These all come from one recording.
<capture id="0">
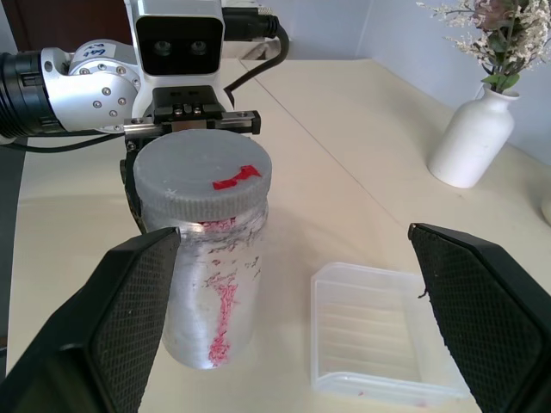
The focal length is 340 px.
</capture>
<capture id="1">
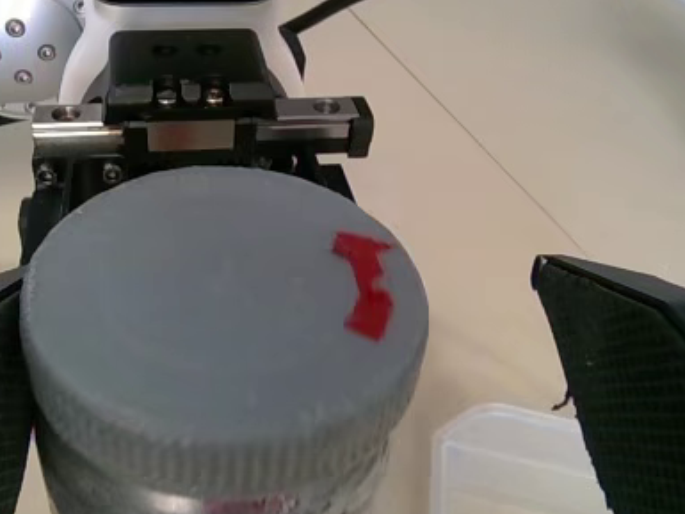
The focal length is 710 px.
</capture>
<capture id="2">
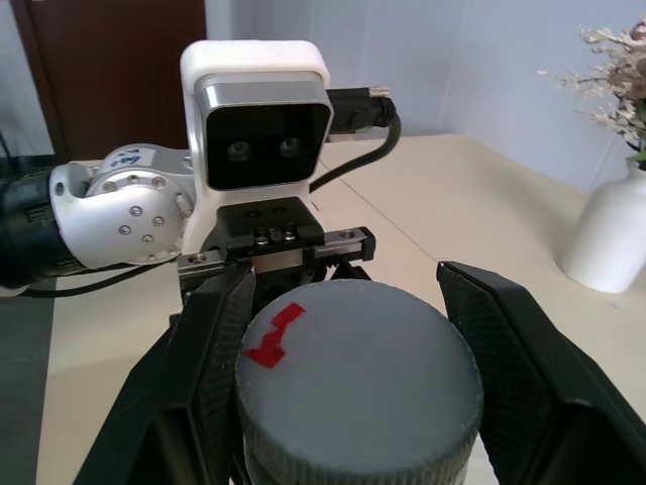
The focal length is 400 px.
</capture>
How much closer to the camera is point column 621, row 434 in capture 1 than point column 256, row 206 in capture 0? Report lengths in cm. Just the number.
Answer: 3.6
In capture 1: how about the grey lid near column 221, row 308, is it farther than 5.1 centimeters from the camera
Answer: yes
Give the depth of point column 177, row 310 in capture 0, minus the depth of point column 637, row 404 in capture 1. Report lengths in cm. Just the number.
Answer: 5.3
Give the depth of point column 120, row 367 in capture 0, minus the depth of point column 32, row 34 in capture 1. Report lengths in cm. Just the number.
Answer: -14.0
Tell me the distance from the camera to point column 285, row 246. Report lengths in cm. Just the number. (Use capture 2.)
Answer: 14.3
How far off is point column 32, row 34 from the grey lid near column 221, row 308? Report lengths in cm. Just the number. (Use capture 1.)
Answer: 16.6
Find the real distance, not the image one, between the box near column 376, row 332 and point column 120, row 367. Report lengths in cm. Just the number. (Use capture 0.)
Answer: 28.0
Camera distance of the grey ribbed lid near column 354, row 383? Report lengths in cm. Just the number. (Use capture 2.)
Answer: 7.4
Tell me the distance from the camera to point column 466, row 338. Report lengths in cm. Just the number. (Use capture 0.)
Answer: 7.5
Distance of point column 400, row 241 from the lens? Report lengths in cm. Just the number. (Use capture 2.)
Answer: 50.6
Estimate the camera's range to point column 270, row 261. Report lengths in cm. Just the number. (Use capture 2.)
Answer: 14.4
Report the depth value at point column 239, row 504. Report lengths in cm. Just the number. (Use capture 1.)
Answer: 7.4
